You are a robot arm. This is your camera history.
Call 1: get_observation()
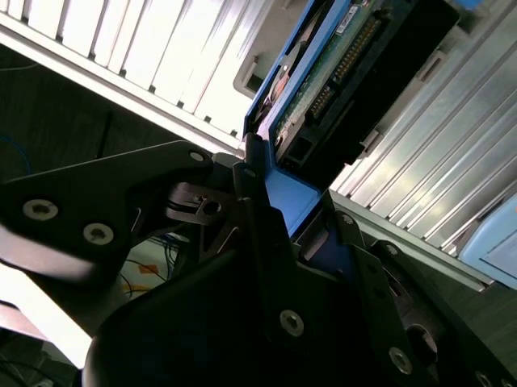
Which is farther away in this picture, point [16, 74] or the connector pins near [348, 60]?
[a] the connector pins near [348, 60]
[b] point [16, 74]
[b]
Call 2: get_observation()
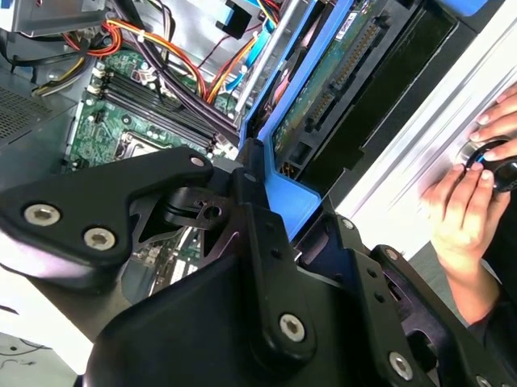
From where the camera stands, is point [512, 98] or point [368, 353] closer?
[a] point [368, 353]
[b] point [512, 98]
[a]
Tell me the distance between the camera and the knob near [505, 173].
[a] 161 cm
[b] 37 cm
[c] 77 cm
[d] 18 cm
[b]
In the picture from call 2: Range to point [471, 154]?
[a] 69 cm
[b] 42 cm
[b]
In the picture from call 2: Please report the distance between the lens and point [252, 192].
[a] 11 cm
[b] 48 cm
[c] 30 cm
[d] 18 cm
[a]
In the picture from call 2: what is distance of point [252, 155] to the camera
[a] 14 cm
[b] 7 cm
[a]
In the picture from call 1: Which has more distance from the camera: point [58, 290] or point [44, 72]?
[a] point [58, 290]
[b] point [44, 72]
[b]
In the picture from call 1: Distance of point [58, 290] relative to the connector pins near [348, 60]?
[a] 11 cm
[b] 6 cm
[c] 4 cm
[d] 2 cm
[a]
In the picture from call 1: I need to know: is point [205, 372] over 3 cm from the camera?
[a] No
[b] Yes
[b]
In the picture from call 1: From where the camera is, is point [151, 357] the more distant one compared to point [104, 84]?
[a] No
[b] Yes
[a]
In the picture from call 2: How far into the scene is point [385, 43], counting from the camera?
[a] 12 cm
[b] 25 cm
[a]
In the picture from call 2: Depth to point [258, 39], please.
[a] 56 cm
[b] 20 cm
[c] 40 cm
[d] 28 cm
[d]
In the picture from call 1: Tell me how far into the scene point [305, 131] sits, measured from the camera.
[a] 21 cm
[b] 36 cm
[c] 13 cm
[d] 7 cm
[c]
